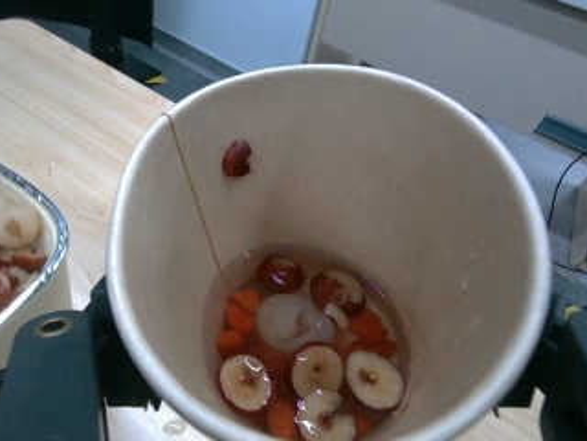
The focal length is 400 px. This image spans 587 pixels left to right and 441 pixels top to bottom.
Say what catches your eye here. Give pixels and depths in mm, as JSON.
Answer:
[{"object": "paper cup", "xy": [470, 228], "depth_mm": 91}]

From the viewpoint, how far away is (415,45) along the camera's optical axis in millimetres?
1283

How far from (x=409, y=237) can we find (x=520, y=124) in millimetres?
1339

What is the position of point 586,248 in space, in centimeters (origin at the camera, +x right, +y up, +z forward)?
(97.2, -9.5, 137.6)

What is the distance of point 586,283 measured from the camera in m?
1.355

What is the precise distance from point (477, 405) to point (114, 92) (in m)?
0.529

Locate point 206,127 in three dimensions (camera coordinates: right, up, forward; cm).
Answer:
(-2.1, 2.2, 9.5)

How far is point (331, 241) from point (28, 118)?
42.2 cm

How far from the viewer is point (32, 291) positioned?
0.156 metres

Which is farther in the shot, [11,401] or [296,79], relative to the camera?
[296,79]

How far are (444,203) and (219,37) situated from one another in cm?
176.6

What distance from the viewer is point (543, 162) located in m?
1.798

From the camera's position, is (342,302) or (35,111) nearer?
(342,302)

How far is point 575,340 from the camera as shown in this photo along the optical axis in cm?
6.3

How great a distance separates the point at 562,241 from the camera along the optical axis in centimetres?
146.6

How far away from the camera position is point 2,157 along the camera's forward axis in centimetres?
37.2

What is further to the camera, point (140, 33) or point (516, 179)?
point (140, 33)

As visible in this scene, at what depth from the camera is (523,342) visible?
62mm
